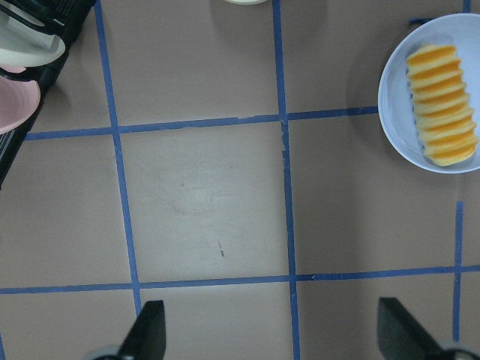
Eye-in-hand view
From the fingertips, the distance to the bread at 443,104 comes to 389 mm.
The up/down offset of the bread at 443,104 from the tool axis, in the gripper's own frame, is 121 mm up.
